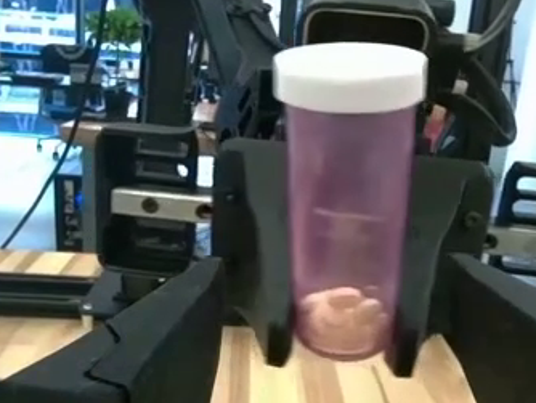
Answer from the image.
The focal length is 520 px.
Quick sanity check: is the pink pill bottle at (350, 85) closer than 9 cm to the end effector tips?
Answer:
yes
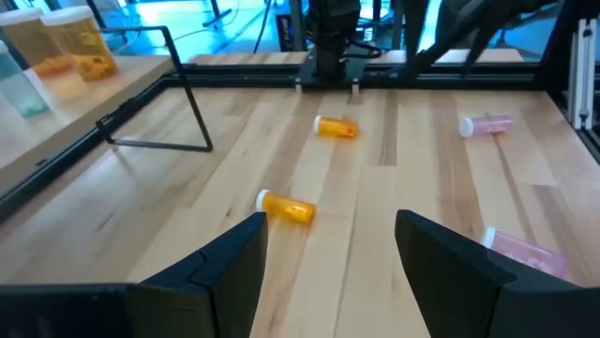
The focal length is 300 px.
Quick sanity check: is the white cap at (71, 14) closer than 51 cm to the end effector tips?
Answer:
yes
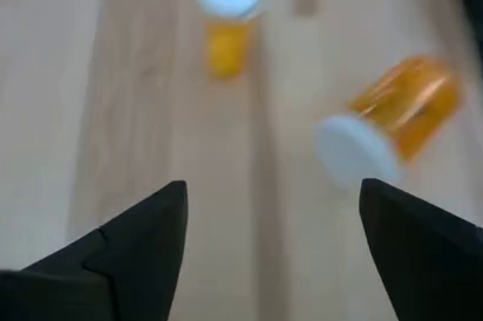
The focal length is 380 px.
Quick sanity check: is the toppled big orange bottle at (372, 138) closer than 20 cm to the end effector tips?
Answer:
yes
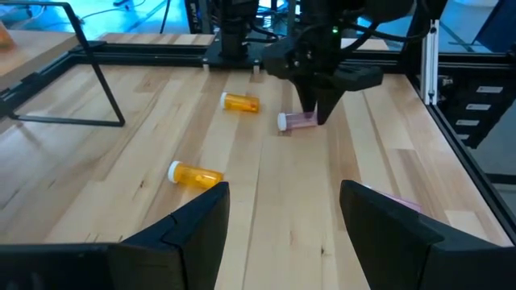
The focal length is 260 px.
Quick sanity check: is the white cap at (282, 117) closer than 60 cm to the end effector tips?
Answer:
yes
